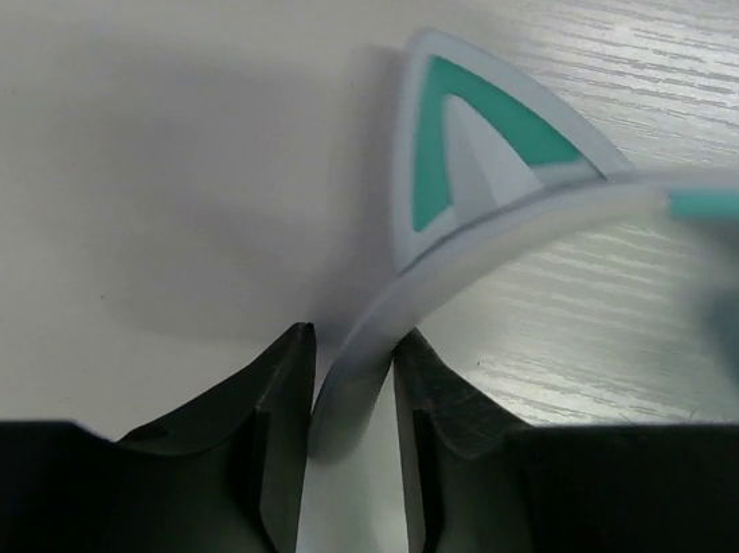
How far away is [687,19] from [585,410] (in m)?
0.102

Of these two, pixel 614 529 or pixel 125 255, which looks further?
pixel 125 255

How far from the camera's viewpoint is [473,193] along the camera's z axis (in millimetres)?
117

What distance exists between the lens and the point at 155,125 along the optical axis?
137 millimetres

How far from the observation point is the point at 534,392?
149 mm

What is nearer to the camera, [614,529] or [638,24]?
[614,529]

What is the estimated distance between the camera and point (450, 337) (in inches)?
5.77

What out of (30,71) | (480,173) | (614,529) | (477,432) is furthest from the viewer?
(30,71)

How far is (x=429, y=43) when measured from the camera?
12.0 centimetres

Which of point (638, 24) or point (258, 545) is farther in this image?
point (638, 24)

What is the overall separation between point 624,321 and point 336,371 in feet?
0.256

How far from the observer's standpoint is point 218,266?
14.7cm

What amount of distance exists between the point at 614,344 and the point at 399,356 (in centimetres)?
6.2

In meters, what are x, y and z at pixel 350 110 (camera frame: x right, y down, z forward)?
(-0.005, -0.041, 0.131)

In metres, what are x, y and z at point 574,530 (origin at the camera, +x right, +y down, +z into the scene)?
(0.012, 0.015, 0.030)

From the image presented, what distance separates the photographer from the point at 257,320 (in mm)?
151

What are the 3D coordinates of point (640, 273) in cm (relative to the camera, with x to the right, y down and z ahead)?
(7.1, -0.1, 13.6)

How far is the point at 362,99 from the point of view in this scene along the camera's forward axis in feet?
0.426

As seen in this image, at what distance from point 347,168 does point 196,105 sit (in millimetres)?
42

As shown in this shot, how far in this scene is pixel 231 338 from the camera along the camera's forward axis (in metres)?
0.154

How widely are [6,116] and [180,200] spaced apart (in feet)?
0.170

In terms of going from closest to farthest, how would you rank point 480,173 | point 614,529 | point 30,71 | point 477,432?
point 614,529 → point 477,432 → point 480,173 → point 30,71

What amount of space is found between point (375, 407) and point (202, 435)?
0.081 m
